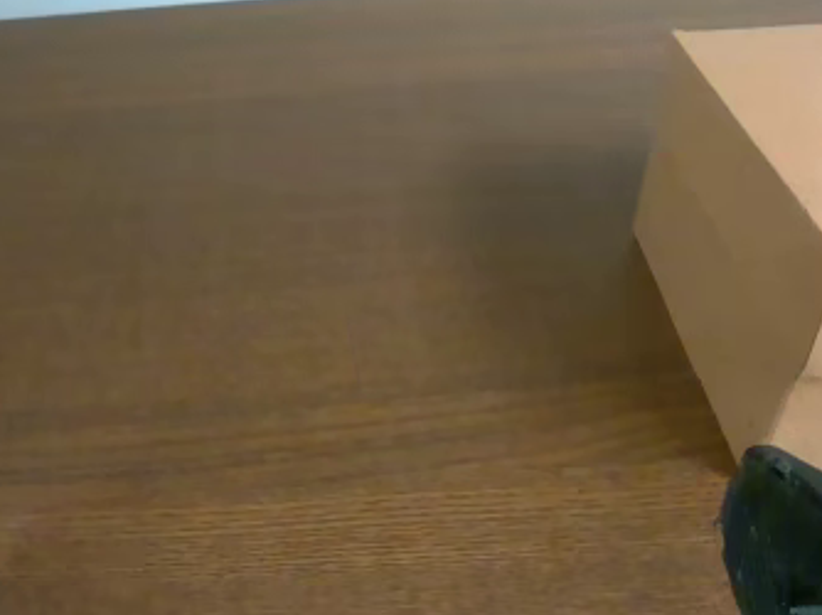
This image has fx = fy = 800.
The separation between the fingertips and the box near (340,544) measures 17.8 cm.
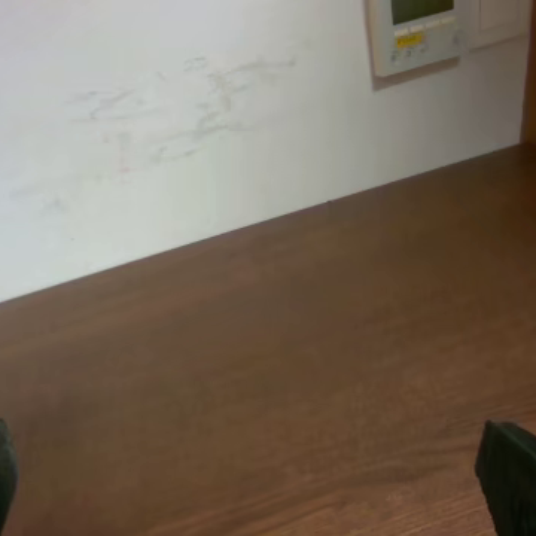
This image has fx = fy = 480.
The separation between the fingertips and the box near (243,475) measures 23.0 cm.
